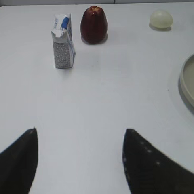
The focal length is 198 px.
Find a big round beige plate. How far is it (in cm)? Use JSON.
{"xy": [193, 82], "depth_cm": 40.4}
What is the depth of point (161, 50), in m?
0.491
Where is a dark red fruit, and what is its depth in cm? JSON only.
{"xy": [93, 25], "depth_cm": 47.2}
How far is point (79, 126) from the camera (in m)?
0.350
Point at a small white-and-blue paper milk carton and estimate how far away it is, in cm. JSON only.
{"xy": [62, 42], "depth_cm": 39.6}
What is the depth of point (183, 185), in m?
0.065
